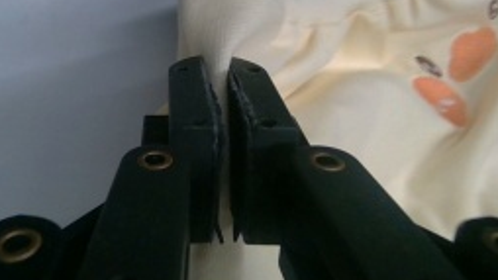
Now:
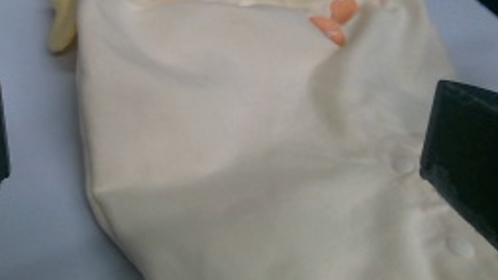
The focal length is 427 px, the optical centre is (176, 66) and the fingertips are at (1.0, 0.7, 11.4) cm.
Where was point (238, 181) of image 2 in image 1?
out of view
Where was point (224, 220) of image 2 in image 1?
out of view
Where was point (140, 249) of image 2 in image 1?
out of view
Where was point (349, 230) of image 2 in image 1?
out of view
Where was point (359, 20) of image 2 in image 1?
[495, 69]
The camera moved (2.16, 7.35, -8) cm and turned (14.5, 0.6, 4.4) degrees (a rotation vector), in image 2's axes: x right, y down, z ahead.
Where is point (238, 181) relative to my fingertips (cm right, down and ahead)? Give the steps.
Same point in image 1: out of view, so can't triangulate
Estimated depth ≈ 18.9 cm
Right of the camera = (x - centre x) · depth / focal length = (238 - 176) · 18.9 / 427 = 2.7 cm
Down from the camera = (y - centre y) · depth / focal length = (181 - 66) · 18.9 / 427 = 5.1 cm
From the fingertips = (right, down, depth) - fingertips = (2.7, 5.1, 18.9) - (1.0, 0.7, 11.4) = (1.7, 4.4, 7.5) cm
If I closed now, would that point be between the fingertips? no
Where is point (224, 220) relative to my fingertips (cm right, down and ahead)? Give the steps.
Same point in image 1: out of view, so can't triangulate
Estimated depth ≈ 16.3 cm
Right of the camera = (x - centre x) · depth / focal length = (224 - 176) · 16.3 / 427 = 1.8 cm
Down from the camera = (y - centre y) · depth / focal length = (220 - 66) · 16.3 / 427 = 5.9 cm
From the fingertips = (right, down, depth) - fingertips = (1.8, 5.9, 16.3) - (1.0, 0.7, 11.4) = (0.8, 5.2, 4.9) cm
If I closed now, would that point be between the fingertips? no
